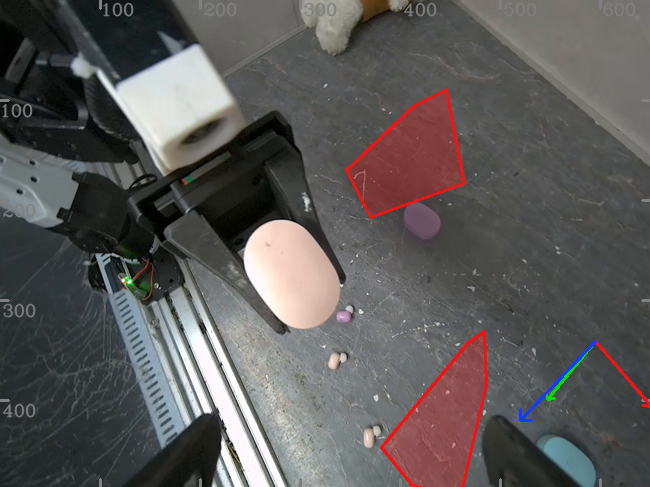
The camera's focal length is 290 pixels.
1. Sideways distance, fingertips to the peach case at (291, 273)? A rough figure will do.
Left: 4 centimeters.
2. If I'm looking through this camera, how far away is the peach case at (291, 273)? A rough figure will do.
16 centimeters.
